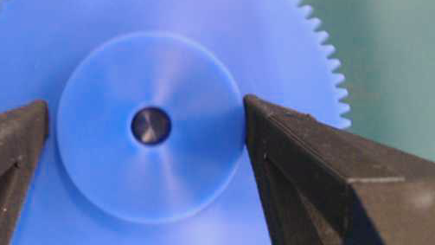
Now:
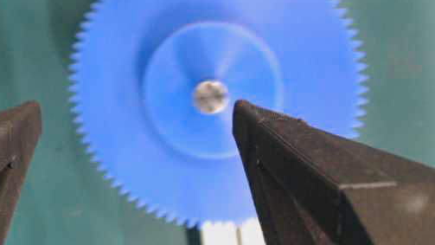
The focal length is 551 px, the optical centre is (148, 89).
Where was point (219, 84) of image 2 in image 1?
moved
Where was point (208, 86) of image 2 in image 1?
moved
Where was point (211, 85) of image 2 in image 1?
moved
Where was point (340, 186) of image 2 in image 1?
on the gripper
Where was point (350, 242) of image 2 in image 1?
on the gripper
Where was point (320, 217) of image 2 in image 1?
on the gripper
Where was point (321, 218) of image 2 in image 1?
on the gripper
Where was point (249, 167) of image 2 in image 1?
on the gripper
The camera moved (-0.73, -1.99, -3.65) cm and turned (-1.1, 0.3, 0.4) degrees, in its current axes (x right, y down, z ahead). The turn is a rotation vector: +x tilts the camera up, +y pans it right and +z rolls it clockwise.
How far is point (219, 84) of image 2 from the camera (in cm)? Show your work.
Match in image 1: it moved, so can't triangulate
Depth by eye ≈ 17.2 cm
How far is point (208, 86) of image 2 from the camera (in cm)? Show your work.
Match in image 1: it moved, so can't triangulate
Depth by eye ≈ 17.3 cm
